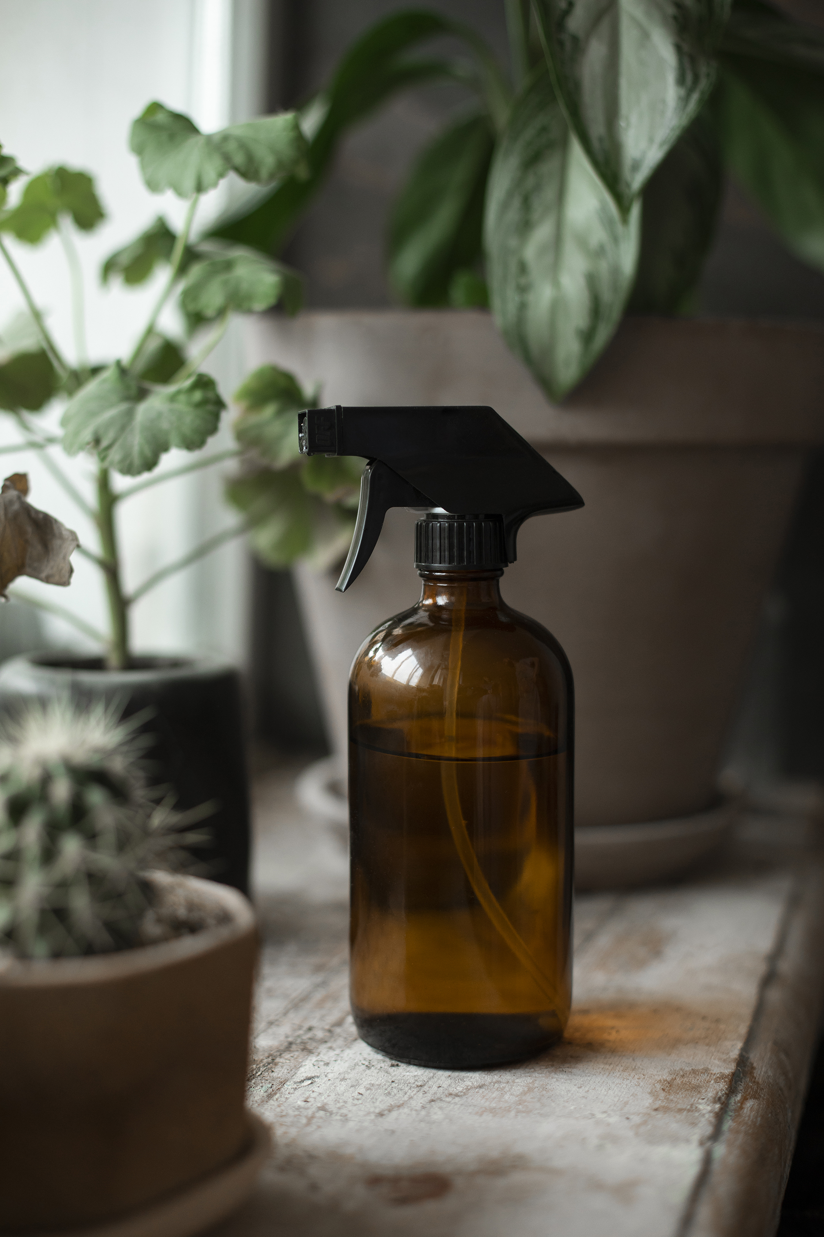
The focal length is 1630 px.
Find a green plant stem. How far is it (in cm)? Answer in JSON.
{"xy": [113, 575], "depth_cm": 64.6}
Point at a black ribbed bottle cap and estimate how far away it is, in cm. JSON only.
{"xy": [460, 542], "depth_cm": 54.3}
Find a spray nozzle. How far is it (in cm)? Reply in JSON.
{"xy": [436, 469], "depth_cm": 54.2}
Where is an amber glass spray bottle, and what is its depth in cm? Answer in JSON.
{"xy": [453, 754], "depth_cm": 54.2}
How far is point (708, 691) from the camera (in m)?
0.743
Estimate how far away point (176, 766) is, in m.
0.627
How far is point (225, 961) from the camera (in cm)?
44.7
